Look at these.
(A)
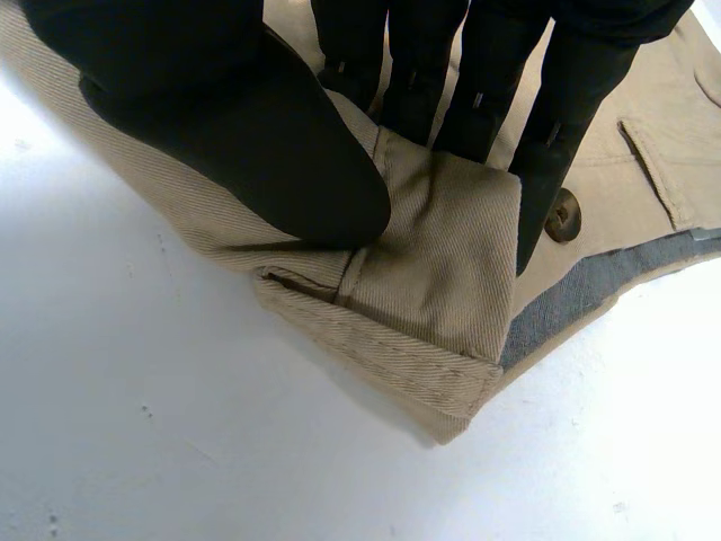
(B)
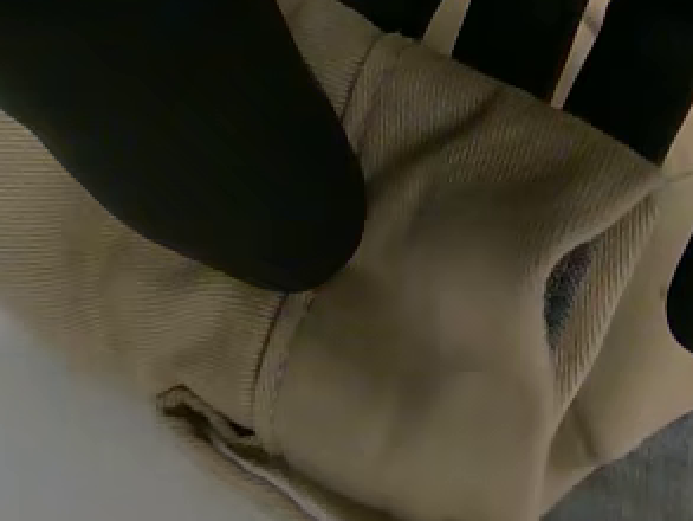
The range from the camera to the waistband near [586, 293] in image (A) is 0.160 metres.
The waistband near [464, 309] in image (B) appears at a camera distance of 0.117 metres.
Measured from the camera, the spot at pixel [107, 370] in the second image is 0.134 metres away.
